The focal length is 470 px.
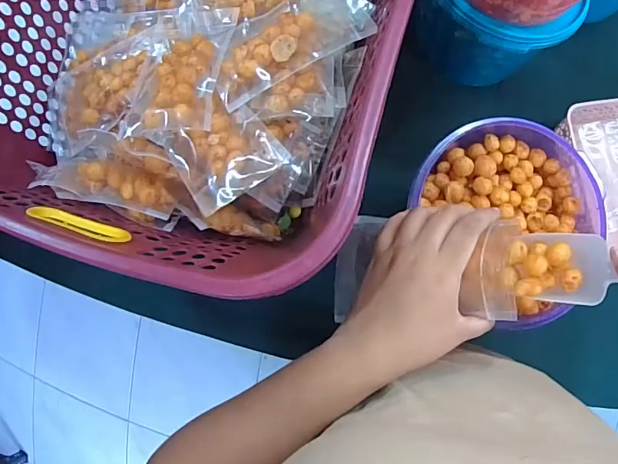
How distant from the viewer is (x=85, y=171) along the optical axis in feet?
1.512

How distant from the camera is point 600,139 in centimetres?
60.3

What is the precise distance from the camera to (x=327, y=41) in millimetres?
449

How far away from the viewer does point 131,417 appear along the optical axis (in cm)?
140.7

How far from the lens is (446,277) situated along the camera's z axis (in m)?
0.320

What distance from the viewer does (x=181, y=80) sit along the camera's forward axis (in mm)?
429
